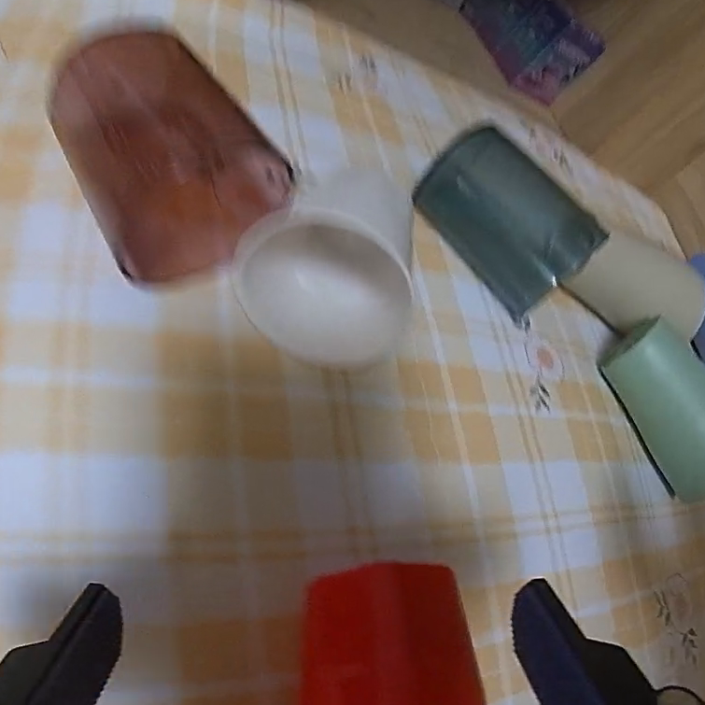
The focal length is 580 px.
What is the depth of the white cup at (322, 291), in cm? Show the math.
Actual span ≈ 7.2 cm
Opposite edges: (321, 181), (324, 366)
Apparent span = √((324 - 321)² + (366 - 181)²) = 185 px
Distance from the camera = focal length × actual span / apparent span = 580 × 7.2 / 185 = 22.6 cm
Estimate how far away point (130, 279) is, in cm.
20.4
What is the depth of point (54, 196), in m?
0.203
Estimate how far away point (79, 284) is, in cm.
19.5
